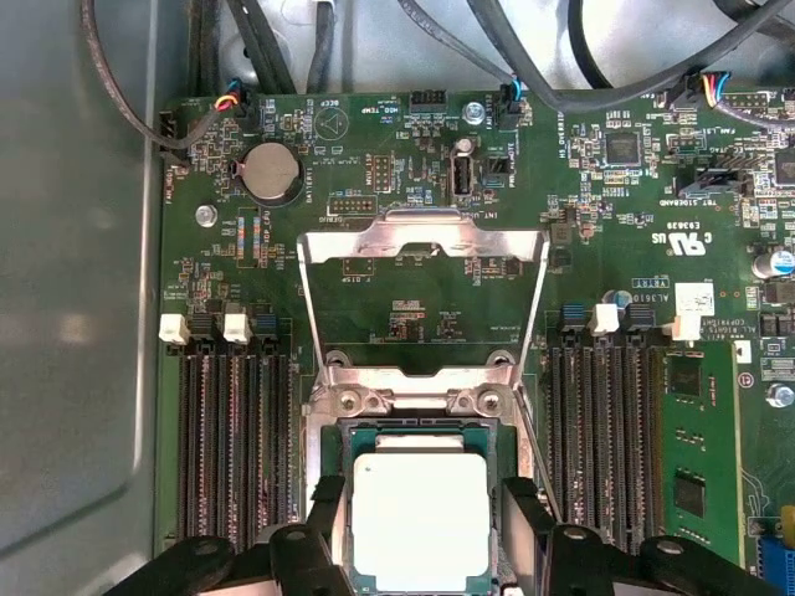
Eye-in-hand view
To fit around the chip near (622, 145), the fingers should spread 0.012 m.
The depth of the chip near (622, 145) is 0.171 m.
